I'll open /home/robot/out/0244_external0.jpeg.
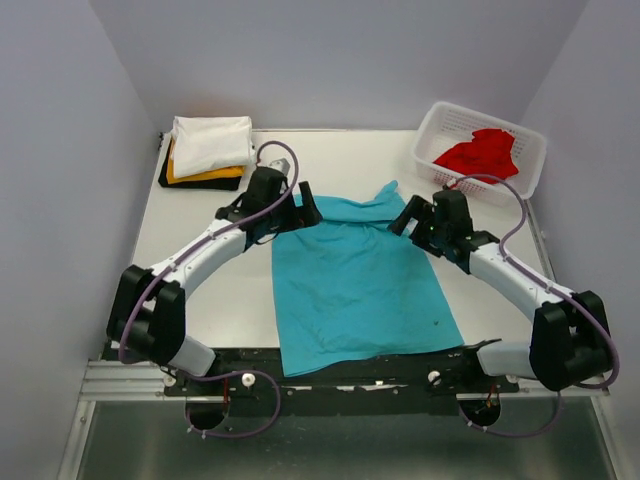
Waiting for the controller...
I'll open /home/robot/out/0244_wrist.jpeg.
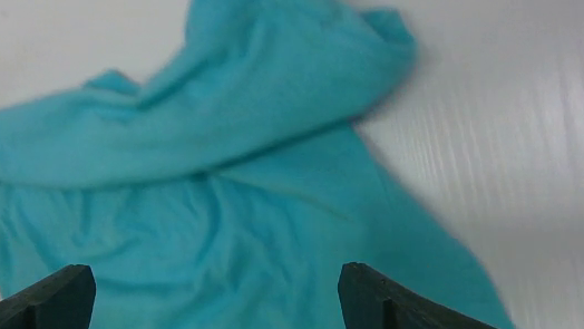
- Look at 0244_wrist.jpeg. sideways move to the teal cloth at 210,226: 0.009 meters left
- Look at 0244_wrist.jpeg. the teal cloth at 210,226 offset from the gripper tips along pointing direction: 0.099 meters
